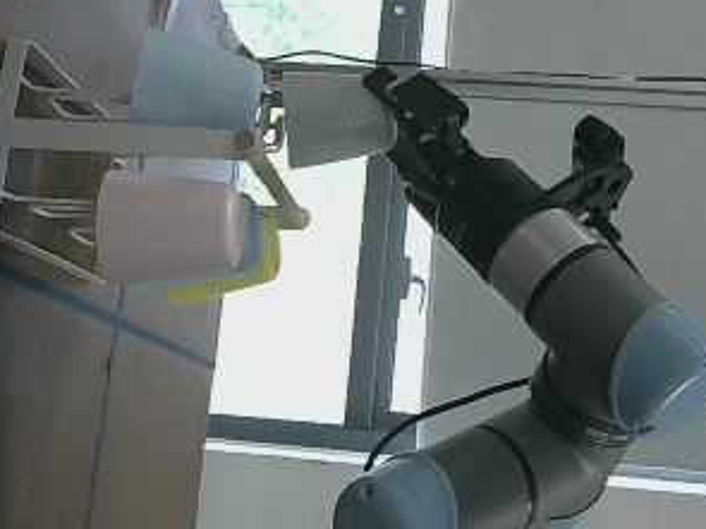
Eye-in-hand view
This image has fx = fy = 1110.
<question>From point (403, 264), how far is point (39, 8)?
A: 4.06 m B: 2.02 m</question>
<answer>B</answer>
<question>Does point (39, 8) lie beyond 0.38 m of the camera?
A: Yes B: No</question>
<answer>A</answer>
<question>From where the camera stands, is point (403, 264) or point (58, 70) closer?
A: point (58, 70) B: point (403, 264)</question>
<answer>A</answer>
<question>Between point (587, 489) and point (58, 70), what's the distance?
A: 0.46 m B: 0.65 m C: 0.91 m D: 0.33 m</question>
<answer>A</answer>
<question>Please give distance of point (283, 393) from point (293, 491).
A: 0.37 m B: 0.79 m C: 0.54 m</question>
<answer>A</answer>
